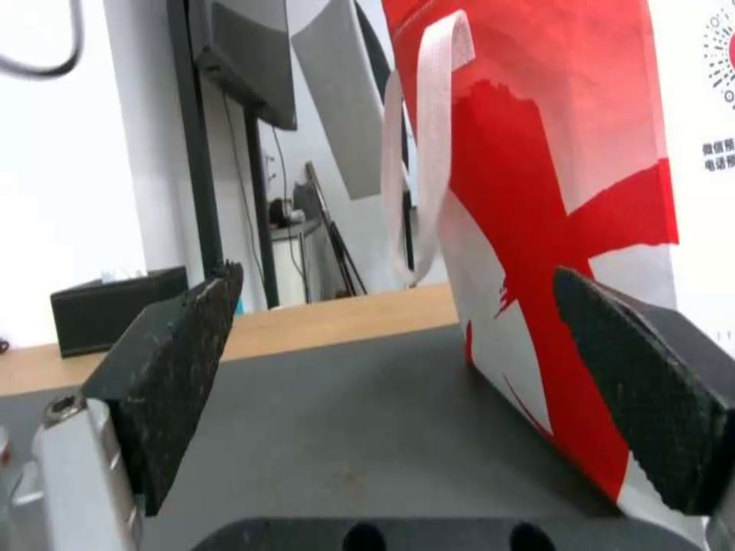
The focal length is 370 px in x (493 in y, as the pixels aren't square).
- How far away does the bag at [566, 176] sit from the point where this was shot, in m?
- ~0.21 m
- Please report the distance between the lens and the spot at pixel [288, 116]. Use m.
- ~1.46 m
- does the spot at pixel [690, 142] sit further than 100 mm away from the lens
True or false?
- true
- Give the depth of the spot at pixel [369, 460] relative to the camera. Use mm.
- ~322 mm
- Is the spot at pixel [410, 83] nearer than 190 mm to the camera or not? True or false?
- false
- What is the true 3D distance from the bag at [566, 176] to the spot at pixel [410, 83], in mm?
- ~124 mm
